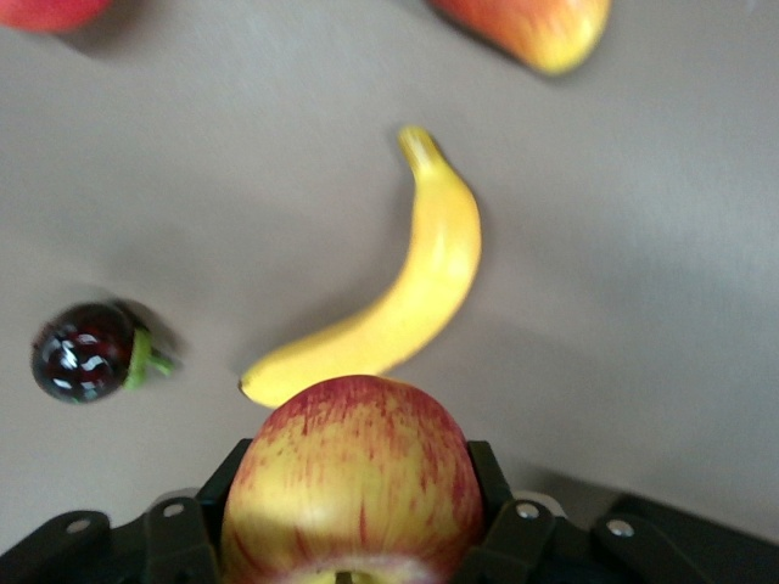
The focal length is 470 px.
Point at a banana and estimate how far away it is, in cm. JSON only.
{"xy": [374, 340], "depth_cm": 26.3}
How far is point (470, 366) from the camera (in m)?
0.30
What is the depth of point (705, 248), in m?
0.27
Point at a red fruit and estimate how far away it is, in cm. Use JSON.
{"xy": [37, 23], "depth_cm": 22.1}
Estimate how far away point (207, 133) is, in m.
0.27
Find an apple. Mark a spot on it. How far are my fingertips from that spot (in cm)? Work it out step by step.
Where the fingertips would meet: at (363, 475), depth ≈ 16.4 cm
Apple: at (356, 487), depth ≈ 10.2 cm
Forward = object depth - fingertip depth = 10.2 - 16.4 = -6.2 cm
Right of the fingertips ≈ 0.2 cm
Down from the fingertips ≈ -2.1 cm
Straight-line distance = √(forward² + right² + down²) = √((-6.2)² + 0.2² + (-2.1)²) = 6.5 cm
